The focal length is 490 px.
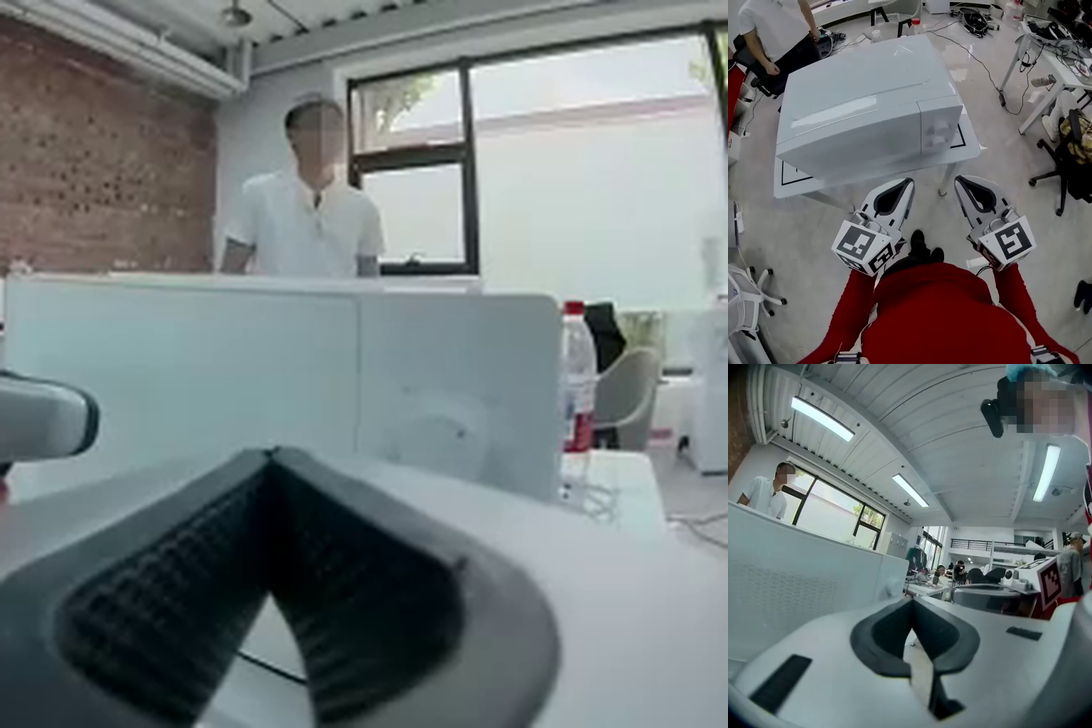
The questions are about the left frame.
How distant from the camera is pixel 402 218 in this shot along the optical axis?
3.513 m

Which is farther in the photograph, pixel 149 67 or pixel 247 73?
pixel 247 73

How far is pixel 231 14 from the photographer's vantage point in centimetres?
219.6

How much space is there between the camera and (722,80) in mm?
2514

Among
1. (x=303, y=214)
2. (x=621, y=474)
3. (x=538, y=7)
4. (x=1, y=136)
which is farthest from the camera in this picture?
(x=538, y=7)

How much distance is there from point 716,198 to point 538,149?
1.170 metres

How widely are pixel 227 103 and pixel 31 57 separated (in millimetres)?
1821

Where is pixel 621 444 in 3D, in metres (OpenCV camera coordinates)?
(0.758, 0.262, 1.483)

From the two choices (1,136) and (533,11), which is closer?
(1,136)

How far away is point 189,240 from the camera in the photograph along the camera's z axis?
11.936 ft

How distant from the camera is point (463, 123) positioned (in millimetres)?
3193

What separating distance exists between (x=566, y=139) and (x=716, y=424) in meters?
1.926

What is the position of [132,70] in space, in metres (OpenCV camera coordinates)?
(-1.626, -2.028, 2.821)

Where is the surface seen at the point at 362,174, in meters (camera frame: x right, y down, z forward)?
(0.016, -1.399, 3.556)

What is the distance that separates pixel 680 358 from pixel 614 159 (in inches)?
51.77

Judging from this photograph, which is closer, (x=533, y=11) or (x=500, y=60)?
(x=533, y=11)

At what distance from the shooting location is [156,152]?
3.171m

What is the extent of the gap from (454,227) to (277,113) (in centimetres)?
167.0

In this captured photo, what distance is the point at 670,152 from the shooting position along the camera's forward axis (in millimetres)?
2776

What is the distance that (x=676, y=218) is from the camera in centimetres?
284.5

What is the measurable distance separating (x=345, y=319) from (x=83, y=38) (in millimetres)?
3272

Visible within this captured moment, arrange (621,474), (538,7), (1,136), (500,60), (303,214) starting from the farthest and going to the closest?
(500,60)
(538,7)
(1,136)
(303,214)
(621,474)

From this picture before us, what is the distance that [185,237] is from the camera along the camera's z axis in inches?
142.11
